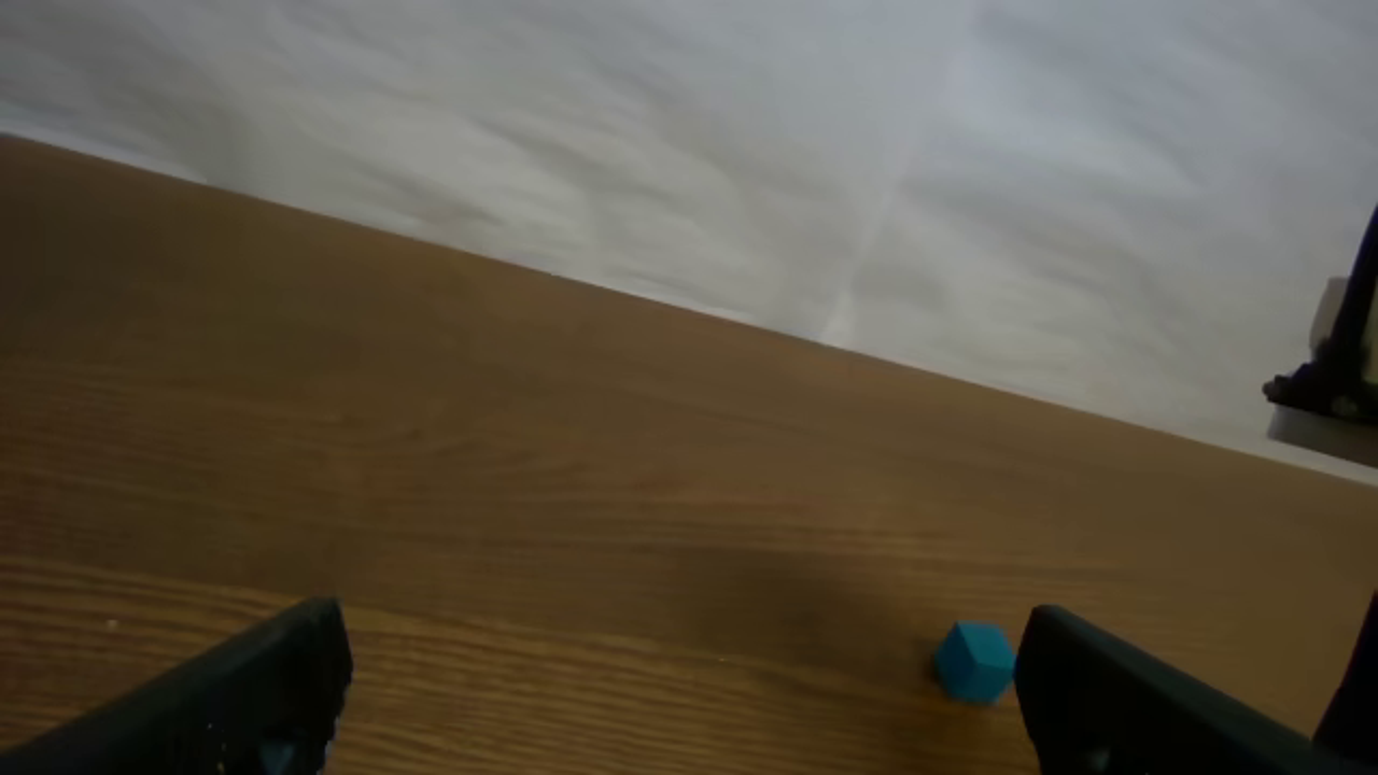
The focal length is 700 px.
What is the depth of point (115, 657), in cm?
23.8
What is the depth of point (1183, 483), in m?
0.667
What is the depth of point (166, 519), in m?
0.289
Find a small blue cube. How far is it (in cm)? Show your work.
Position in the image: (974, 653)
Opposite edges: (975, 623), (975, 702)
Apparent size = 702 - 623 = 79 px
Physical size: about 3.8 cm
Depth = focal length * physical size / apparent size = 700 * 3.8 / 79 = 33.7 cm
